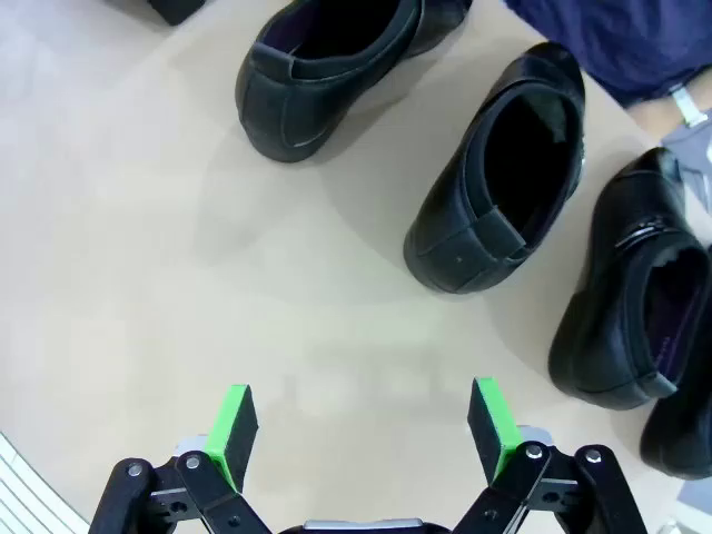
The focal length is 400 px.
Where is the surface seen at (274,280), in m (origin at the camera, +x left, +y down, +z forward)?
(0.053, 0.004, 0.257)

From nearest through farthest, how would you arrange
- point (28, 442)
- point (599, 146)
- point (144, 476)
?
point (144, 476) → point (28, 442) → point (599, 146)

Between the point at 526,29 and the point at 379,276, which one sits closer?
the point at 379,276

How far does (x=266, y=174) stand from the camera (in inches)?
10.52

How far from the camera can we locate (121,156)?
25.3 centimetres

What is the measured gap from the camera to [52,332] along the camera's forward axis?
0.227 m

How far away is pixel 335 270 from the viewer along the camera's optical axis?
0.867ft

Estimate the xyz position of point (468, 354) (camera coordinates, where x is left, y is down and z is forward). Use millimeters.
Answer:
(-79, 55, 270)

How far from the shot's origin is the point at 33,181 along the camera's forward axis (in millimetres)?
239

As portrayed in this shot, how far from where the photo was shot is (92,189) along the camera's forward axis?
9.69 inches

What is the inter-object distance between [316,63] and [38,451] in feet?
1.057

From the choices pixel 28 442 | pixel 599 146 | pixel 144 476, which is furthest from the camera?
pixel 599 146

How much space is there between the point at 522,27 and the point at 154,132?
35.6 cm

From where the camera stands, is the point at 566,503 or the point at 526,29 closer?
the point at 566,503

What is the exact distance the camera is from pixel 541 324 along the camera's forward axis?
0.282m

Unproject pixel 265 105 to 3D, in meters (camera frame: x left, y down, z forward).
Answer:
(0.051, -0.095, 0.208)

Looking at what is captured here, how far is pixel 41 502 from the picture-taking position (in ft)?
0.659

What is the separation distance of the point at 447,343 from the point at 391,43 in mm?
194

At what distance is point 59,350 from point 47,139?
170 mm

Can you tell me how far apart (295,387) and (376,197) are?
0.139 metres

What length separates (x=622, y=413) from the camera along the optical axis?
0.929 feet

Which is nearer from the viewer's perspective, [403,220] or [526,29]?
[403,220]

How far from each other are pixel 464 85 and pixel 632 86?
0.737ft
